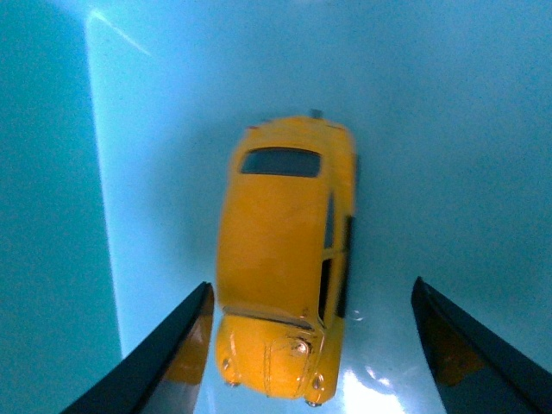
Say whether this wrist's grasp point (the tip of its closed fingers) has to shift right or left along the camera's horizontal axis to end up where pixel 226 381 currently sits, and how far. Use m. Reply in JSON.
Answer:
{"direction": "left", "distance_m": 0.024}

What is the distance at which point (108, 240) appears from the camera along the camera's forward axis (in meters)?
0.159

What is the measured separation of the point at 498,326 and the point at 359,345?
0.157ft

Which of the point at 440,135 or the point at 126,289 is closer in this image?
the point at 440,135

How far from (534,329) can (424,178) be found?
0.208ft

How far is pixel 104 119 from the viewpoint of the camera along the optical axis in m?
0.162

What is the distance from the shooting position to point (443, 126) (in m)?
0.126

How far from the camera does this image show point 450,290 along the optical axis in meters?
0.121

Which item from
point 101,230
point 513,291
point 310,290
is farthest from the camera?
point 101,230

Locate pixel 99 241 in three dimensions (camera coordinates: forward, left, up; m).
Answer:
(0.155, 0.079, -0.014)

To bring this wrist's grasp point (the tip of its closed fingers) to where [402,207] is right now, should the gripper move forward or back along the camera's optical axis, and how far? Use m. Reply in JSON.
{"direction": "forward", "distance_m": 0.025}

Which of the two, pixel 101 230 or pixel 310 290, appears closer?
pixel 310 290

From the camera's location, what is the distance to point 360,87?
0.134 metres

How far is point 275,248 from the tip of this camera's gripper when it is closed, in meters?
0.015

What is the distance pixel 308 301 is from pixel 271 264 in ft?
0.048

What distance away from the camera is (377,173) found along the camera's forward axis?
0.426 ft

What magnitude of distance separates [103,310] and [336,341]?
10.7 cm

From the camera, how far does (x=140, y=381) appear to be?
0.208 feet

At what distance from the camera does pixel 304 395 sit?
10.4cm

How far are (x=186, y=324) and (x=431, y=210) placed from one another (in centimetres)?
9.4

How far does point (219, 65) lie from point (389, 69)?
72mm

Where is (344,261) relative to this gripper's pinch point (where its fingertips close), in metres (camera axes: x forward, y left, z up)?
(0.010, -0.013, 0.005)

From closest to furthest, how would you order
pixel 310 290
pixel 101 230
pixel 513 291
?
pixel 310 290 < pixel 513 291 < pixel 101 230

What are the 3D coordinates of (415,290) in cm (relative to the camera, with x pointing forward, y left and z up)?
(9.7, -3.9, -2.2)

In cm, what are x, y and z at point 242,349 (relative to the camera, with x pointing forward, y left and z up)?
(10.2, 1.0, -4.1)

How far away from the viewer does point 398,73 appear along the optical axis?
13.0 centimetres
